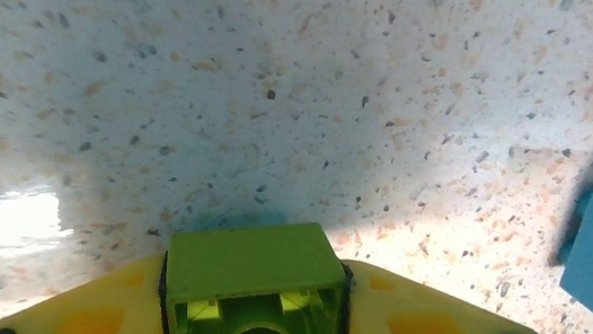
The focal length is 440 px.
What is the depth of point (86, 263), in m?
0.098
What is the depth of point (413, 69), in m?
0.099
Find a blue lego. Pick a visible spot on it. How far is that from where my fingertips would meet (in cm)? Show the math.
Where the fingertips would meet: at (256, 284), depth ≈ 9.3 cm
Blue lego: at (586, 275), depth ≈ 11.6 cm
Ahead = object depth - fingertip depth = 11.6 - 9.3 = 2.3 cm
Right of the fingertips ≈ 8.9 cm
Down from the fingertips ≈ 0.7 cm
Total distance = sqrt(ahead^2 + right^2 + down^2) = sqrt(2.3^2 + 8.9^2 + 0.7^2) = 9.2 cm
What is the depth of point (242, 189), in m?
0.100
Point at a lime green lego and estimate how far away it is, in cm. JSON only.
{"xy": [254, 326], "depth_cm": 8.3}
